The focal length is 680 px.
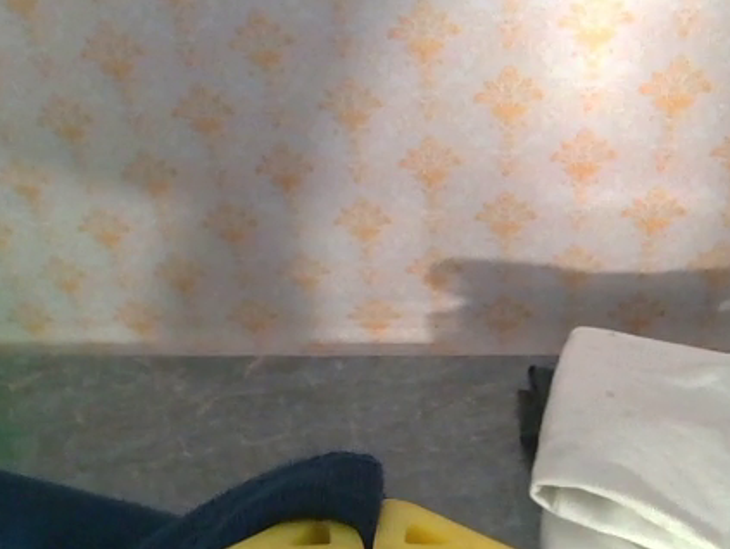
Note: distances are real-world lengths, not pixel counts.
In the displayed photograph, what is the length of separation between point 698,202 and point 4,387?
30.42 inches

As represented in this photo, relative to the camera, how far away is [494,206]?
0.66 m

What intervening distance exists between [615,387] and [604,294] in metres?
0.18

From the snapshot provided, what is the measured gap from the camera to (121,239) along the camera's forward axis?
0.74m

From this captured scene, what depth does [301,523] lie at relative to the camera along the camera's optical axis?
8.2cm

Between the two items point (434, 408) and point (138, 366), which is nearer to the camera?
point (434, 408)

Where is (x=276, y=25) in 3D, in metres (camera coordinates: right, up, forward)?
(-0.076, 0.216, 0.585)

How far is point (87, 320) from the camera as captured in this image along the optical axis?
814mm

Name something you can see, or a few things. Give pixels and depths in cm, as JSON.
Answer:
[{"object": "folded white t-shirt", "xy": [703, 477], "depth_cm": 47.0}]

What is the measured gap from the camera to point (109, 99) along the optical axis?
645 millimetres

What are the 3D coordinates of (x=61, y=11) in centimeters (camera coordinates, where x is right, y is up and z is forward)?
(-27.0, 23.4, 60.1)

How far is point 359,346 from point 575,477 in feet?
1.17

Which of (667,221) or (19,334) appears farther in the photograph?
(19,334)

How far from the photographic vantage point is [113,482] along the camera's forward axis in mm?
650

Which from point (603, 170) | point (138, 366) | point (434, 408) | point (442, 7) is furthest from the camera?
point (138, 366)

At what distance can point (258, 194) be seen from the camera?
685 millimetres

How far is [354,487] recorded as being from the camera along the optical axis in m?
0.09

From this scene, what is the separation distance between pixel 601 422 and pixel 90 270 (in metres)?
0.57
